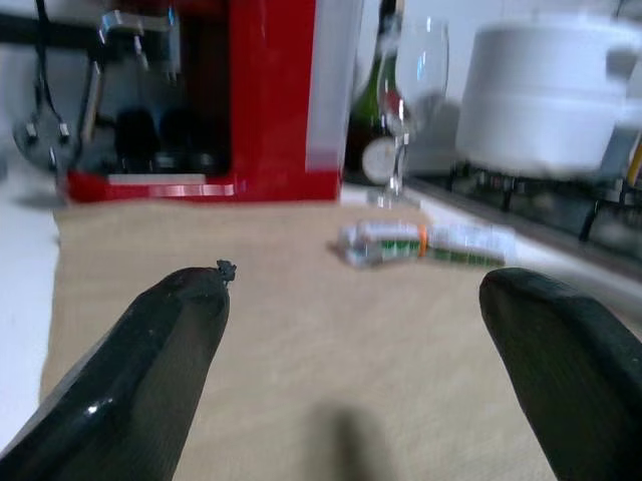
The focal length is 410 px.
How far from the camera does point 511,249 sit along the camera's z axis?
322 mm

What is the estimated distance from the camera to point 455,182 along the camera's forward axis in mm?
582

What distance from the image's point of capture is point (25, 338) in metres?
0.19

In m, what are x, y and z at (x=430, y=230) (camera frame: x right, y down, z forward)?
(0.084, -0.008, 0.327)

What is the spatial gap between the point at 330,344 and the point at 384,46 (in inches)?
17.26

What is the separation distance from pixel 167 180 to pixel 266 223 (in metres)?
0.09

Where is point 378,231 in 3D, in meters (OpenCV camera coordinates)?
(0.040, -0.006, 0.304)

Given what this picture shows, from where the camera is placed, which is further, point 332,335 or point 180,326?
point 332,335

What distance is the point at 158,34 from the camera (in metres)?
0.35

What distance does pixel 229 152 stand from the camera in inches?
14.34

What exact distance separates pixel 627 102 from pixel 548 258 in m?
0.28

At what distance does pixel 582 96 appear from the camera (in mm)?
465

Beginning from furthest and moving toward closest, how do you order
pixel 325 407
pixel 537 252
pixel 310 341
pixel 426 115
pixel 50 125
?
1. pixel 426 115
2. pixel 537 252
3. pixel 50 125
4. pixel 310 341
5. pixel 325 407

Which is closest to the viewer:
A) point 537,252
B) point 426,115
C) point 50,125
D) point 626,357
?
point 626,357

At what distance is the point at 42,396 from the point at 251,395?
0.08 metres

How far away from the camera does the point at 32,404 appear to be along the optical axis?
6.04 inches

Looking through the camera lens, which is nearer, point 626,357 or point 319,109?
point 626,357

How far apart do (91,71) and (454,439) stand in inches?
13.15

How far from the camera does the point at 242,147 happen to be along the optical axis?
354mm

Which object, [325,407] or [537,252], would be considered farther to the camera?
[537,252]

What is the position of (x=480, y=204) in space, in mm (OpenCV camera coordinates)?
(184, -42, 483)

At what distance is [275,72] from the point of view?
0.34 m

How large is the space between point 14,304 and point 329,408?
7.04 inches
